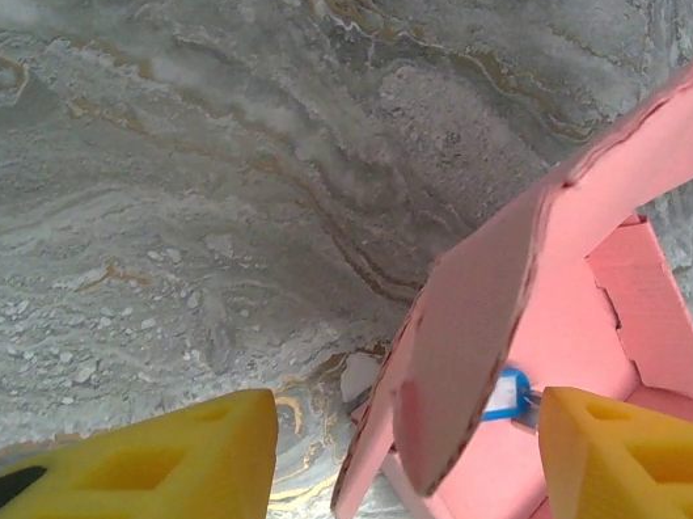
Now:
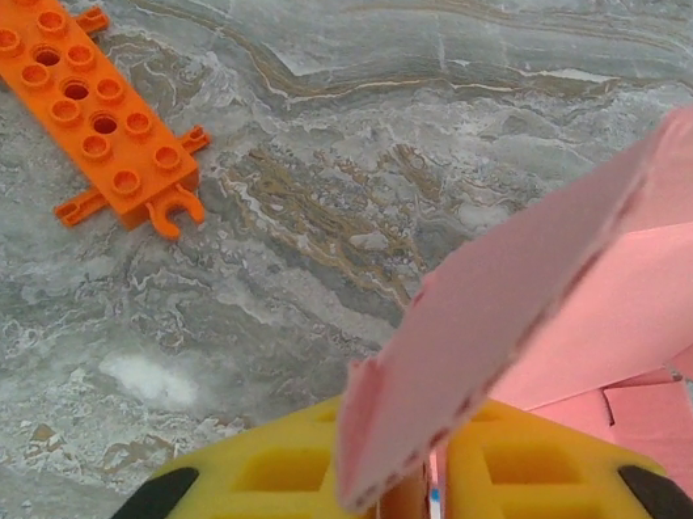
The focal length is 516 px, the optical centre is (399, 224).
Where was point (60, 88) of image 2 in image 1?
out of view
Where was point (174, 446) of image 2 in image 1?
[23, 66]
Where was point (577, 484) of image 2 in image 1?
on the gripper
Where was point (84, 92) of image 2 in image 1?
out of view
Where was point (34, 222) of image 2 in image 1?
out of view
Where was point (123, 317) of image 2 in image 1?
out of view
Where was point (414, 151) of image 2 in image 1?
out of view
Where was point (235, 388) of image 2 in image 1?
[83, 10]
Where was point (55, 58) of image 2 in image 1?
out of view
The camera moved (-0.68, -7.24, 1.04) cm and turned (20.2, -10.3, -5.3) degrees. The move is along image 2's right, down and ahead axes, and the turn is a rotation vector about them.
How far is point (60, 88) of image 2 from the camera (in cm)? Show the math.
In image 1: out of view, so can't triangulate
Estimated depth ≈ 17.9 cm
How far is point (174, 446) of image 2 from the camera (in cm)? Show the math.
In image 1: (23, 66)
Lens distortion: small
Without the rotation = (23, 66) rotated by (-20.2, 10.3, 5.3) degrees = (169, 234)
Shift in y = 234 − 446 = -212 px
Pixels from centre = 234 − 224 = 10 px
Depth = (focal length × move down − pixels from centre × move ahead) / shift = (516 × (-7.24) − 10 × 1.04) / (-212) = (-3735.84 − 10.4) / (-212) = -3746.24 / (-212) = 17.7 cm
